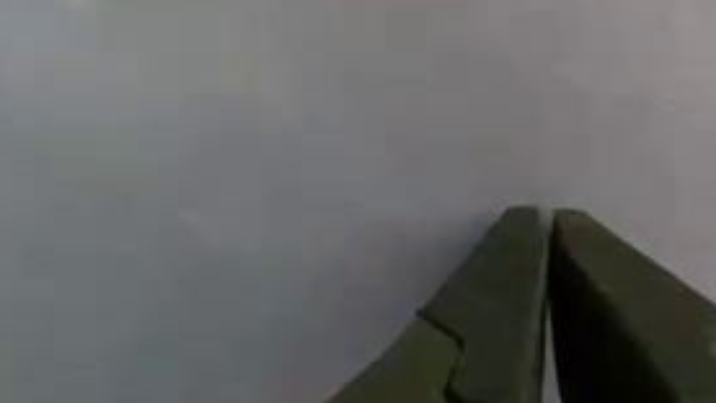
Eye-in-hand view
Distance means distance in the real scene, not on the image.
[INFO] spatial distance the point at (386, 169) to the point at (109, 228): 3.3 cm
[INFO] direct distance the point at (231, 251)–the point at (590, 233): 4.3 cm
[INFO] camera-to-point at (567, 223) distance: 9.7 cm
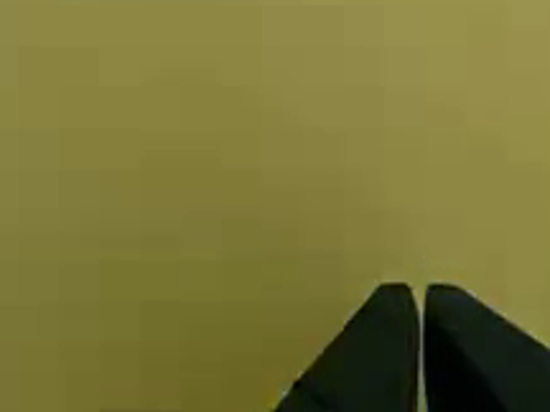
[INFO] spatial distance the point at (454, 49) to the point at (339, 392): 7.0 cm
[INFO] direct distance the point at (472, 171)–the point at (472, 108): 1.0 cm
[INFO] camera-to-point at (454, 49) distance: 12.5 cm
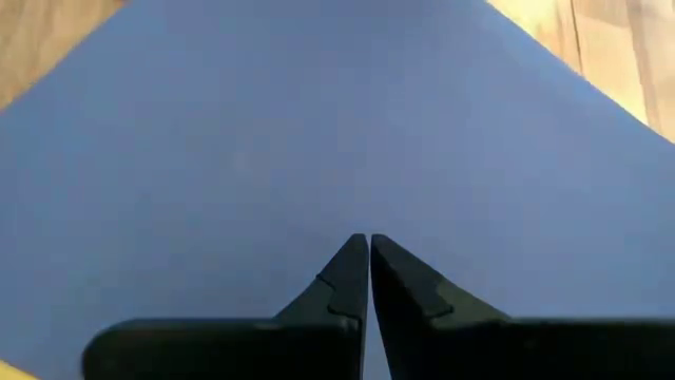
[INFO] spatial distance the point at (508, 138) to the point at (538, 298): 7.8 cm
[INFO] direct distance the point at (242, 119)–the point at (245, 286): 6.6 cm
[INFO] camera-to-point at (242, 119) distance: 13.9 cm
